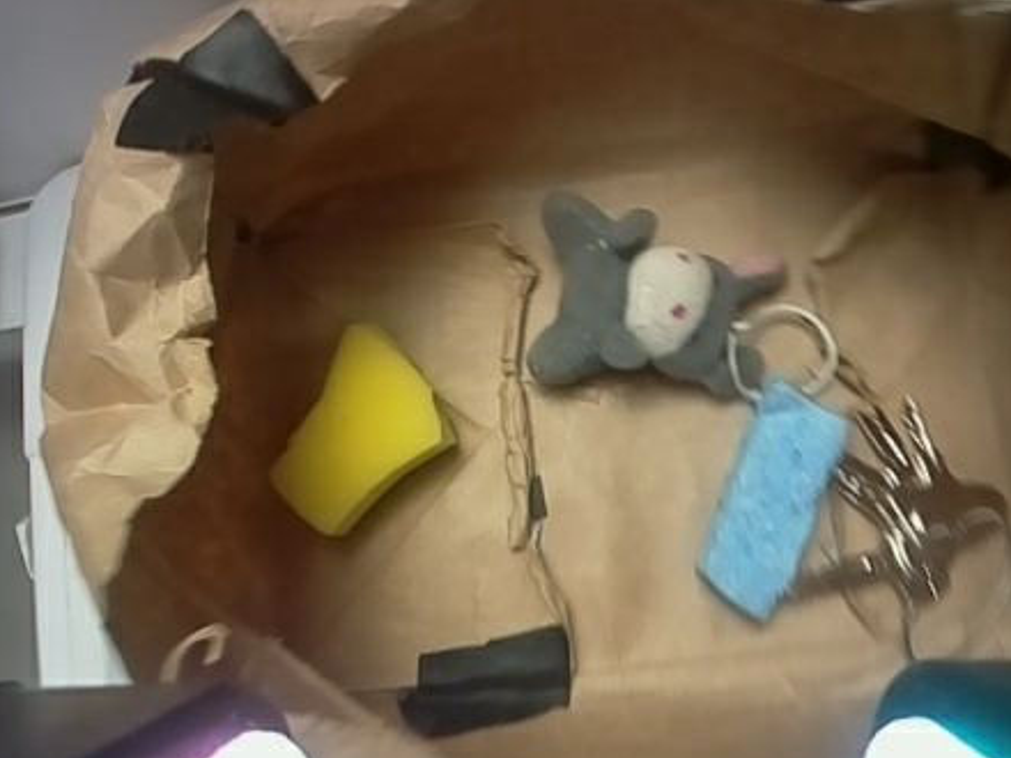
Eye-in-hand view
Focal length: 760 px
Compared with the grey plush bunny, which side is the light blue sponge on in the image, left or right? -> right
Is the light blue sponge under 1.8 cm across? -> No.
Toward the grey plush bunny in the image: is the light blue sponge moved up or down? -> up
